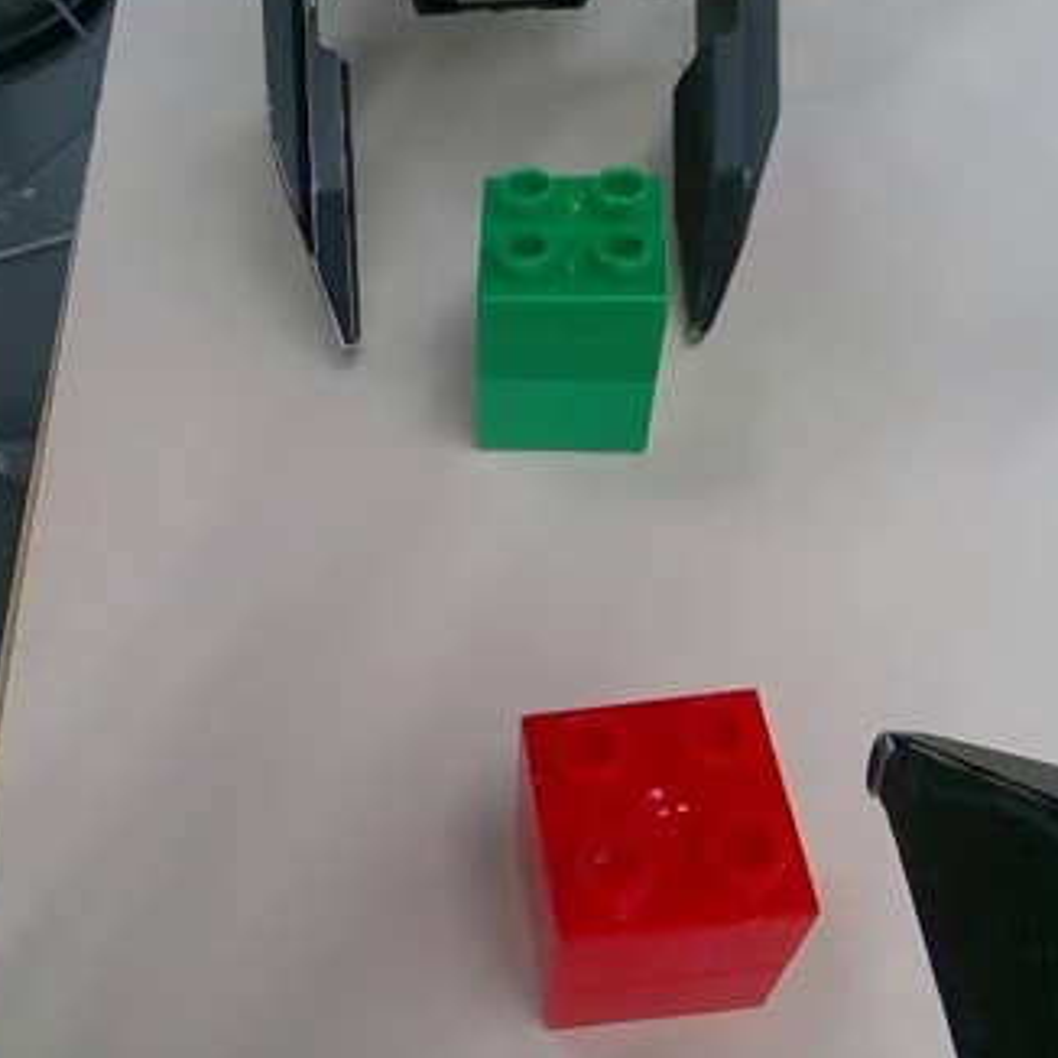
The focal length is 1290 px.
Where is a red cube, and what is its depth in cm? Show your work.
Position in the image: (663, 851)
Endpoints: (531, 872), (802, 843)
Size in the image = √((802 − 531)² + (872 − 843)²) = 273 px
Actual size ≈ 3.1 cm
Depth = focal length × actual size / size in the image = 1290 × 3.1 / 273 = 14.6 cm
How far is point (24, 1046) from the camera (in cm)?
17.9
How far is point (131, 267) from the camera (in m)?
0.27
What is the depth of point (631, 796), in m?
0.15
